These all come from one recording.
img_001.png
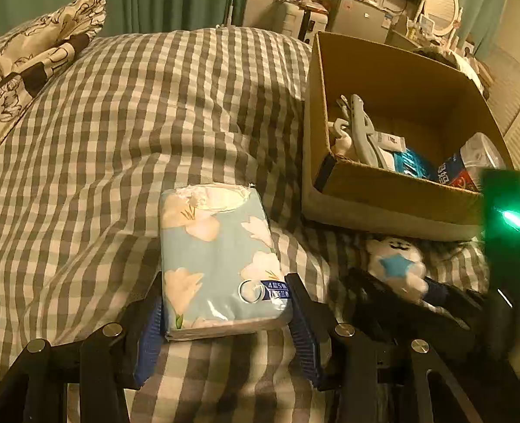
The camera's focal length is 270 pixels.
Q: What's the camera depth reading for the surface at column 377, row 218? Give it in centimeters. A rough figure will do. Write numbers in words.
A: twenty-one centimetres
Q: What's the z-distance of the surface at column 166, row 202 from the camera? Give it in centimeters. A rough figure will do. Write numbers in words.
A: thirteen centimetres
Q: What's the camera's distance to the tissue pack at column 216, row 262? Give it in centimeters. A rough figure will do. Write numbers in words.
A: eleven centimetres
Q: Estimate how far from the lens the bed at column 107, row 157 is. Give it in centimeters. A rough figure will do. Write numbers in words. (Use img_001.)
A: twenty centimetres
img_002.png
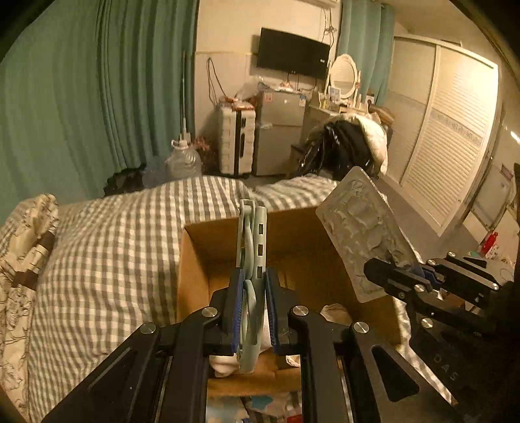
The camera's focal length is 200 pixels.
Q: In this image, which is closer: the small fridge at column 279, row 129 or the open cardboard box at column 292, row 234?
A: the open cardboard box
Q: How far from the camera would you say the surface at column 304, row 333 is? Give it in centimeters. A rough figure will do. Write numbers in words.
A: six centimetres
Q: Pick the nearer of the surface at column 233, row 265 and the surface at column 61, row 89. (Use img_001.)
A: the surface at column 233, row 265
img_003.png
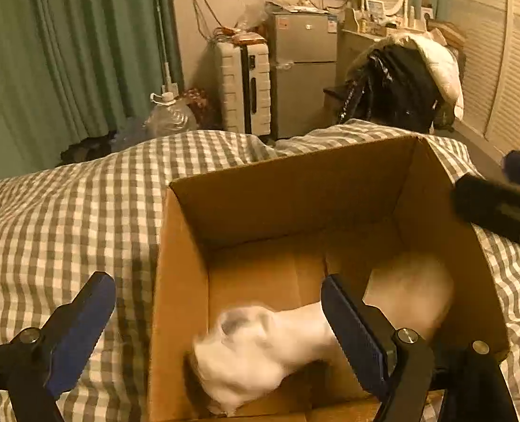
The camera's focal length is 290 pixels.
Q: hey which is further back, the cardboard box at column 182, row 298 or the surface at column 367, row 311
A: the cardboard box at column 182, row 298
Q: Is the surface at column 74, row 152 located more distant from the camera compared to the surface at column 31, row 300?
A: yes
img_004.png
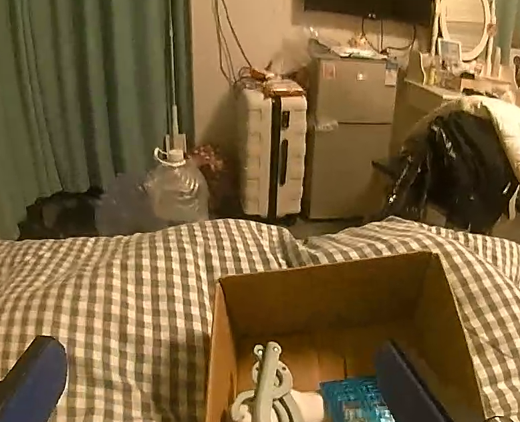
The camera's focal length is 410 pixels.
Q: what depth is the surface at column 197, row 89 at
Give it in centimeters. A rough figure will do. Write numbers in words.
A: two hundred three centimetres
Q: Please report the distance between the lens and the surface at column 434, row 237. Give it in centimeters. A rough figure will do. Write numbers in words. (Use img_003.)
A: twenty-one centimetres
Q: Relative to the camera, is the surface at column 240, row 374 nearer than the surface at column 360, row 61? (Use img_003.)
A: yes
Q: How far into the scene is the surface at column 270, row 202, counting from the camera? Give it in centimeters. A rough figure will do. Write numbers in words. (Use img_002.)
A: thirty-five centimetres
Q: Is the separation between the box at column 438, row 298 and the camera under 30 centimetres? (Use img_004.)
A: no
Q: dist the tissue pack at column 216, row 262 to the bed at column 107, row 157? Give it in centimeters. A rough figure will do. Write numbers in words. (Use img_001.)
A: sixteen centimetres
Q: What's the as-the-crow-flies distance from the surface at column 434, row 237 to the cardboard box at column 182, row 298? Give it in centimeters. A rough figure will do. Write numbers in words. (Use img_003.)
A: twenty-one centimetres
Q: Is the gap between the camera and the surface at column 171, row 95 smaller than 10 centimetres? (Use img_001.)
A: no
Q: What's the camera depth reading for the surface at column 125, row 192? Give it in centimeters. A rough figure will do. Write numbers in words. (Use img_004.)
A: one hundred seventy-two centimetres
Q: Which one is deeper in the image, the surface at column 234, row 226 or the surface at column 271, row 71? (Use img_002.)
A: the surface at column 271, row 71
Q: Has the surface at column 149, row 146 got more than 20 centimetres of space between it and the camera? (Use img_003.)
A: yes
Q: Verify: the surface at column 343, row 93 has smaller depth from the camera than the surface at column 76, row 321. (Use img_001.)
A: no
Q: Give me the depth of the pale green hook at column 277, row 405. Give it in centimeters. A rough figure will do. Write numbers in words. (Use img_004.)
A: thirty-two centimetres
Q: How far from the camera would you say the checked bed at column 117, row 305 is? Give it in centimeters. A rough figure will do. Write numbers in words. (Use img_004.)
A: forty-two centimetres
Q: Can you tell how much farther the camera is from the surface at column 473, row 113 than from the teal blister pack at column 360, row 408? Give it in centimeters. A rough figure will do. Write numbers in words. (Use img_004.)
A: eighty centimetres
